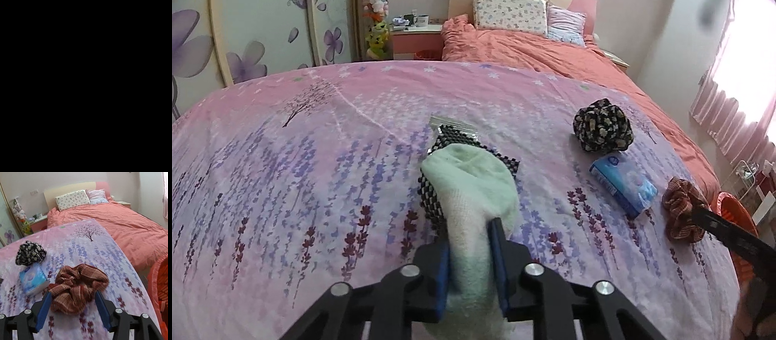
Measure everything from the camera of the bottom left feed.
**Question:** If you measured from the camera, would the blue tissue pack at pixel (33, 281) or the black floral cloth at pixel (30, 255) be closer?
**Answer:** the blue tissue pack

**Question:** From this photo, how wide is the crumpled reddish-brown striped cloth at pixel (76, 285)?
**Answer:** Maybe 68 mm.

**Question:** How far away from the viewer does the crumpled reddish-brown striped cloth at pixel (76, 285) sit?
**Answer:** Roughly 140 mm.

